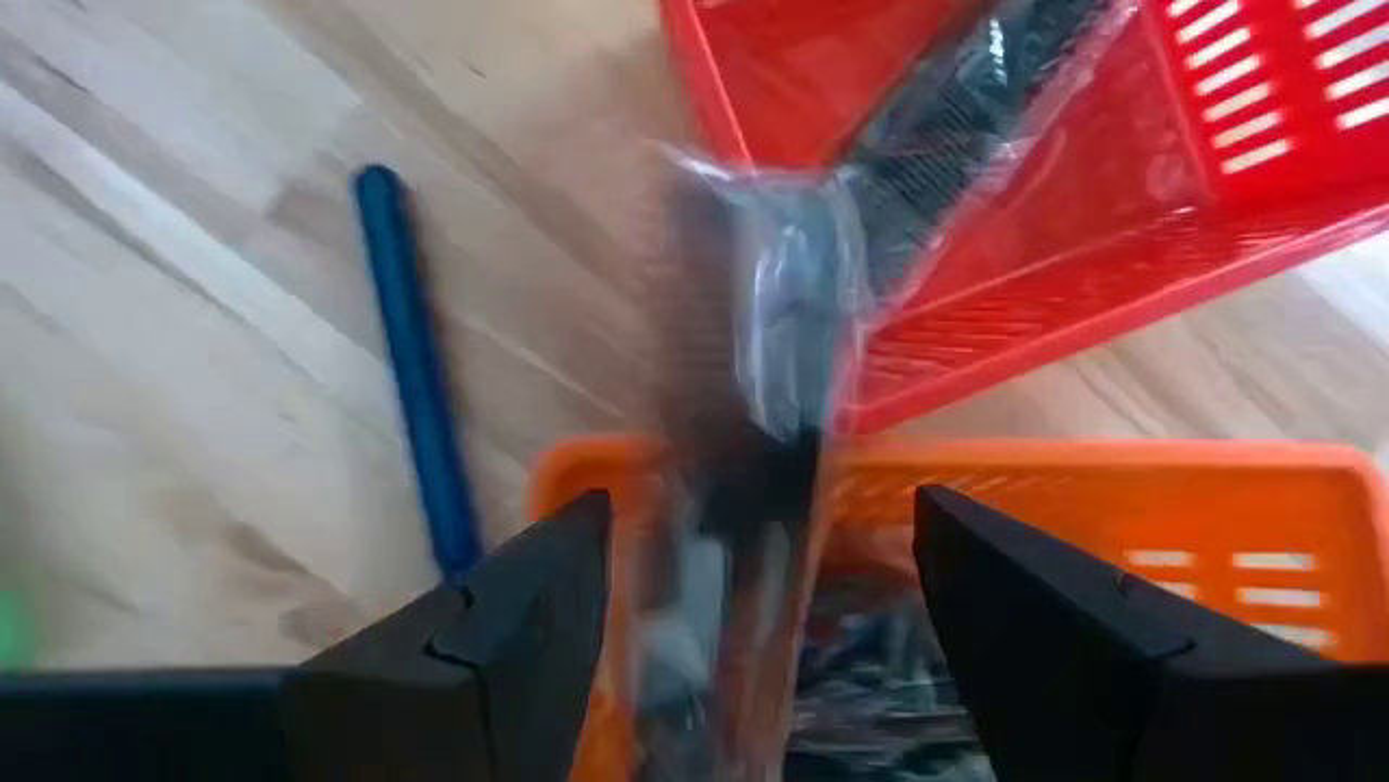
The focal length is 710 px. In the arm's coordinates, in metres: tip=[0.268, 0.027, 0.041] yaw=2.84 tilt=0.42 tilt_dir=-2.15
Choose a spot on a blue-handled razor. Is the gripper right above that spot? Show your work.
Blue-handled razor: pixel (417, 361)
Going straight down, the gripper lands at: (776, 512)
Error right in the image ≈ -0.067 m
Error up in the image ≈ 0.027 m
Image right, in the arm's axes = (cos(yaw), sin(yaw)) = (cos(2.84), sin(2.84)) = (-0.955, 0.297)
Image up, in the arm's axes = (-sin(yaw), cos(yaw)) = (-0.297, -0.955)
Move = error right × image right + error up × image up = -0.067 × (-0.955, 0.297) + 0.027 × (-0.297, -0.955) = (0.056, -0.046) m
New position = tip + move = (0.268, 0.027) + (0.056, -0.046) = (0.324, -0.019) m
Length of the move = √(0.056² + (-0.046)²) = 0.072 m
Lined up (within 0.02 m)? 0.072 ≥ 0.02, so no
